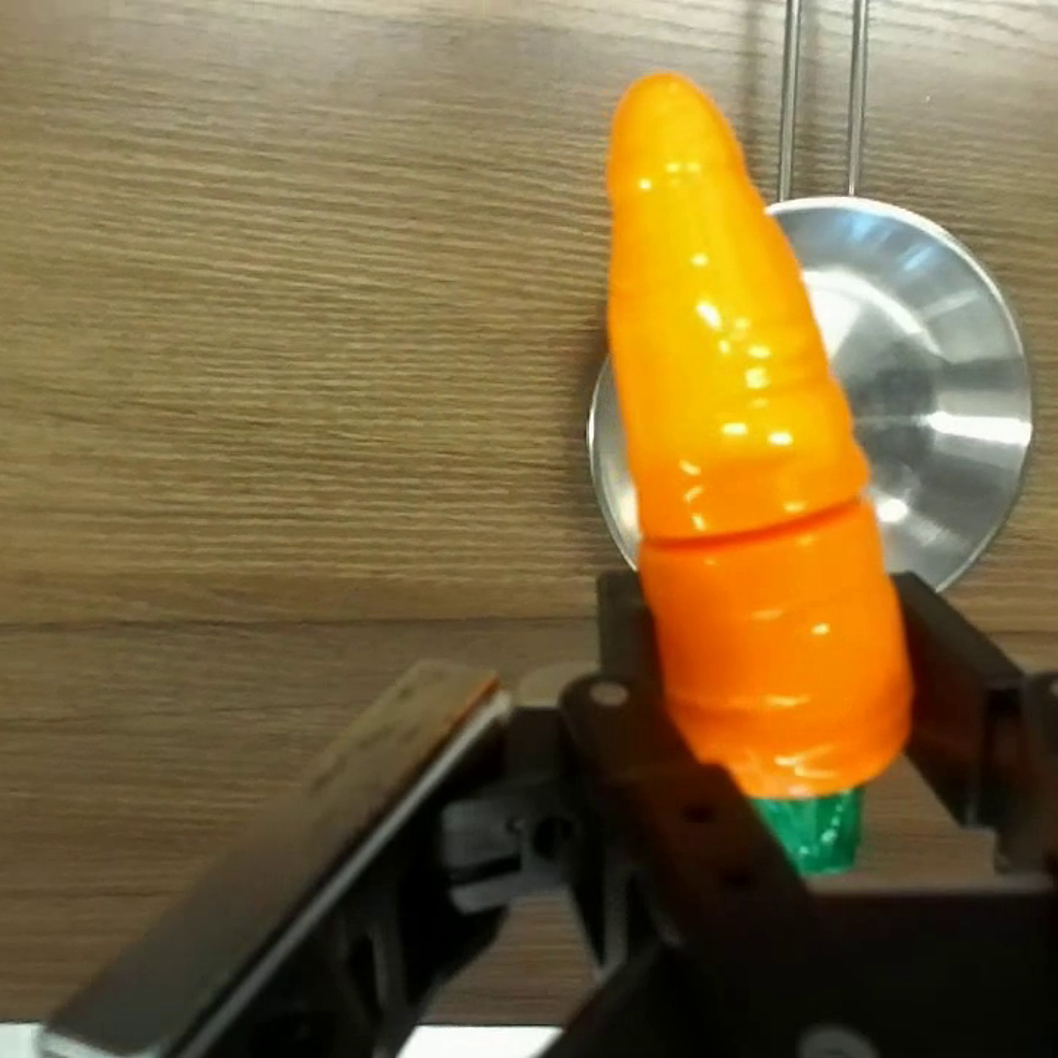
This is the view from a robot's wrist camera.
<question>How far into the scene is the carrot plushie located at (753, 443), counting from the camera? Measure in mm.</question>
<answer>It's about 141 mm away.</answer>
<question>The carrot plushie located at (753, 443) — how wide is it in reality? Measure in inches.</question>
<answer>Looks like 1.2 in.</answer>
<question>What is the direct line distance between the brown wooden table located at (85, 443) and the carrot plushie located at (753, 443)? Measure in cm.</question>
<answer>Somewhere around 26.5 cm.</answer>
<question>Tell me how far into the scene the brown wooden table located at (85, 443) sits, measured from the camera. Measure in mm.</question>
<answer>Depth: 336 mm.</answer>
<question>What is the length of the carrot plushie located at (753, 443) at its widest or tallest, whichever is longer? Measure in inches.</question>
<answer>Estimated 4.5 in.</answer>
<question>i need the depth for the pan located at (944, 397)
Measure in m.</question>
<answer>Maybe 0.353 m.</answer>
